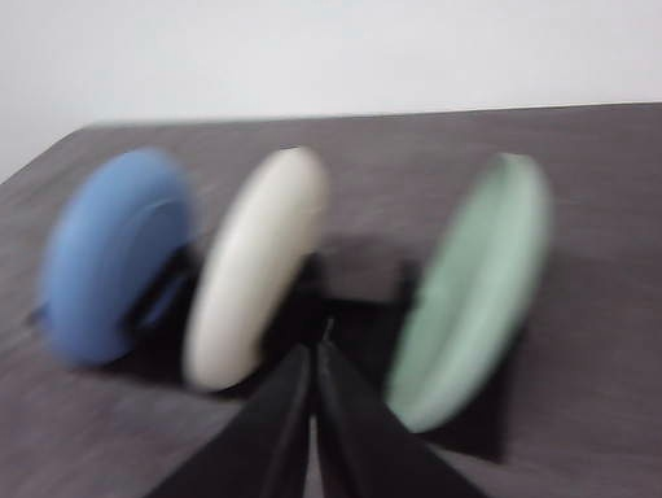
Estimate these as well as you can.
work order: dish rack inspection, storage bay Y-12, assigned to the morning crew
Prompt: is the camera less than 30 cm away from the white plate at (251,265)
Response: no

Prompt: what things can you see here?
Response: three plates or dishes, a black rack, gripper

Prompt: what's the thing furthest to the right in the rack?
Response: it's a pale green plate or shallow dish standing on its edge.

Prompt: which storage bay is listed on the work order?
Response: bay Y-12

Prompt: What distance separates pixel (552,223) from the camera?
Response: Approximately 55.9 cm.

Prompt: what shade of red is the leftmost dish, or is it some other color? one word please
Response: blue

